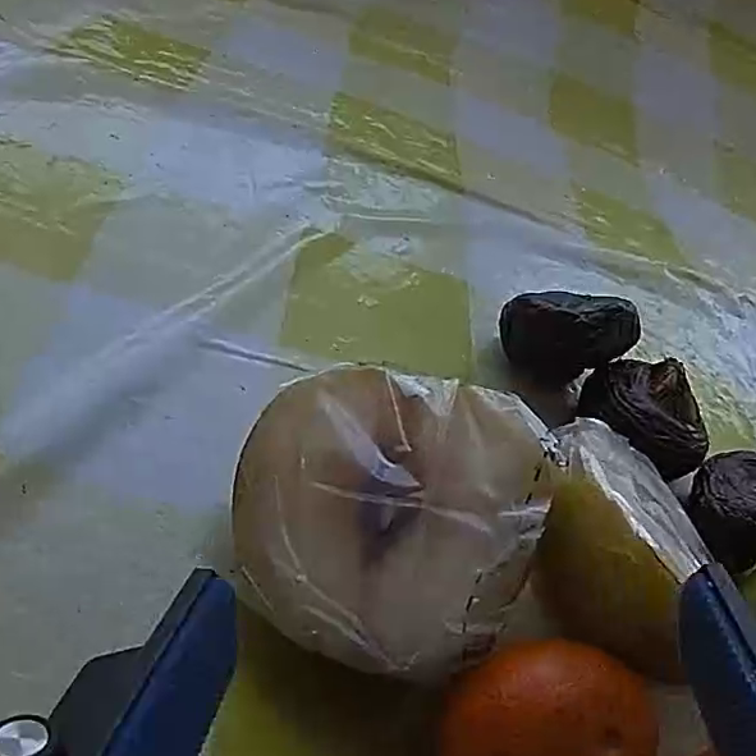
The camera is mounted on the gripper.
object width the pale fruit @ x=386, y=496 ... 59 millimeters
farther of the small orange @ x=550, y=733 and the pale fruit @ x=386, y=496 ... the pale fruit
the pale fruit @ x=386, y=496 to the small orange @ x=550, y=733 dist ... 53 millimeters
